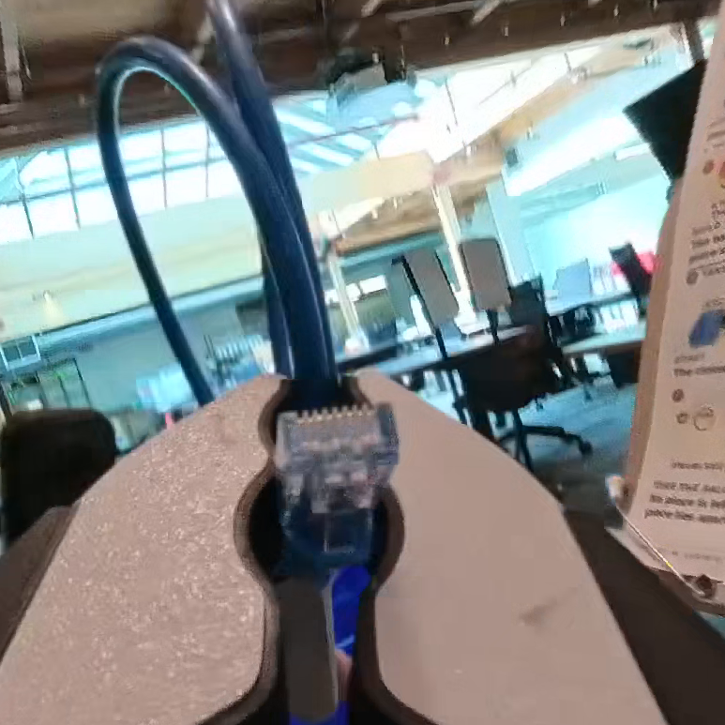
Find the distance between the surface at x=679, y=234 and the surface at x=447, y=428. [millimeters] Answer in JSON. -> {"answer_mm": 345}
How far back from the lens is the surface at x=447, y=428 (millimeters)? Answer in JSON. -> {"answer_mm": 112}
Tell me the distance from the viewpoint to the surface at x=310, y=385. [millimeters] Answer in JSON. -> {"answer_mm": 126}
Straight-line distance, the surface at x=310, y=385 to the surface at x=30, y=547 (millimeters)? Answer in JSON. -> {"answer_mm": 54}
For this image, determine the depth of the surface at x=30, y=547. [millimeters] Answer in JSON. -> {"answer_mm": 85}
